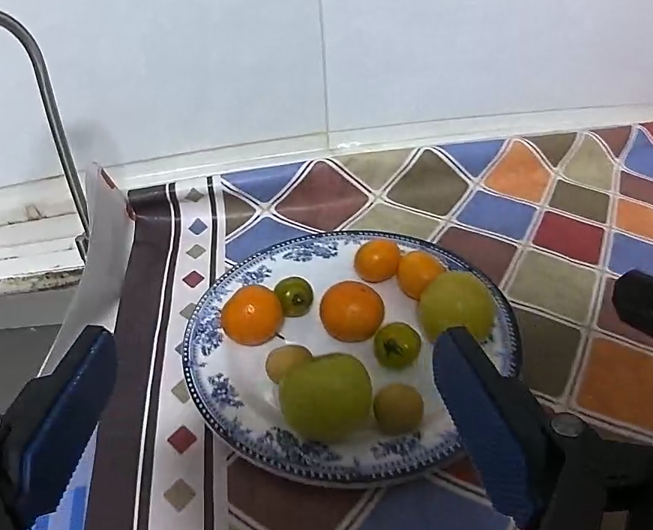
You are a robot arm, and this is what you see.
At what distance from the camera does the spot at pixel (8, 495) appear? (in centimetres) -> Seen from the camera, the spot at pixel (8, 495) lies at a depth of 5.7 centimetres.
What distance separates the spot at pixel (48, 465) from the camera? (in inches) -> Along the camera's viewing axis, the spot at pixel (48, 465) is 2.7 inches out.
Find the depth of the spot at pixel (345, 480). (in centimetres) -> In camera coordinates, the spot at pixel (345, 480) has a depth of 21.4 centimetres.
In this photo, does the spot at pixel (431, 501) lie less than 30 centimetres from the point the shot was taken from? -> Yes.
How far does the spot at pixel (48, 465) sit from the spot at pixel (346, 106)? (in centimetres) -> distance from the spot at pixel (346, 106) to the spot at pixel (48, 465) is roughly 41.0 centimetres
